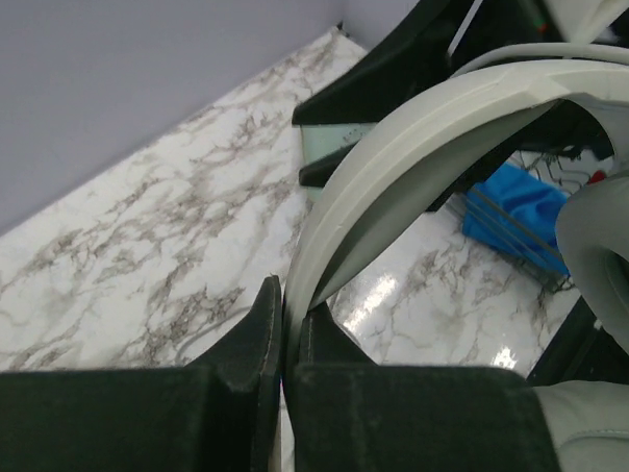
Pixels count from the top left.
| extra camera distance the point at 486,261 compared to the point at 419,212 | 52.8 centimeters |
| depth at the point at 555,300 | 61.7 centimeters |
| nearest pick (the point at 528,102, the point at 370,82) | the point at 528,102 |
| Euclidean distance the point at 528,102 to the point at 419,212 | 3.9 centimeters |
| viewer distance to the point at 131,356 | 54.8 centimeters |
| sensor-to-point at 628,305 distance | 16.1 centimeters |
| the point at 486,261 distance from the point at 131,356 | 54.5 centimeters |
